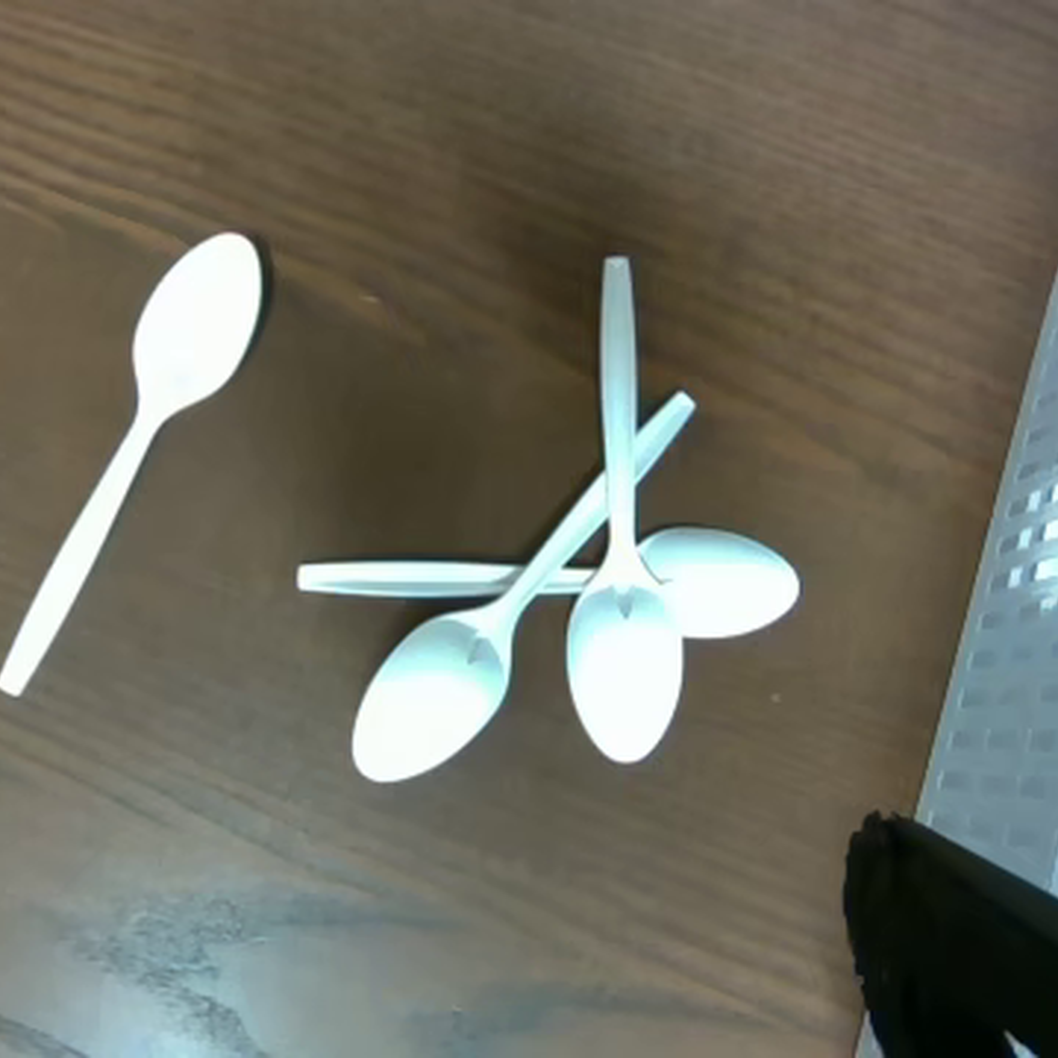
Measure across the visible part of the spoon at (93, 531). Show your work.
Physical size ≈ 17.1 cm
Edges: (12, 695), (242, 235)
Size in the image = √((242 − 12)² + (695 − 235)²) = 514 px
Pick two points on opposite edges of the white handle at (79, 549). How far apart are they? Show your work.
Physical size ≈ 10.2 cm
Edges: (9, 691), (147, 415)
Size in the image = √((147 − 9)² + (691 − 415)²) = 309 px
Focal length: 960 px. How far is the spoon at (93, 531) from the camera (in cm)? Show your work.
Distance from the camera = focal length × physical size / size in the image = 960 × 17.1 / 514 = 31.9 cm
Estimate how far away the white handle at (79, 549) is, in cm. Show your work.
Distance from the camera = focal length × physical size / size in the image = 960 × 10.2 / 309 = 31.7 cm
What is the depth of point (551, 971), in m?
0.298
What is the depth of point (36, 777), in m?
0.304
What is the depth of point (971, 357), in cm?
34.3
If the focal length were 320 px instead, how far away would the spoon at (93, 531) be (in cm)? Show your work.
Distance from the camera = focal length × physical size / size in the image = 320 × 17.1 / 514 = 10.6 cm
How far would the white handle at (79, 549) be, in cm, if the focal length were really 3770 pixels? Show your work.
Distance from the camera = focal length × physical size / size in the image = 3770 × 10.2 / 309 = 124.4 cm
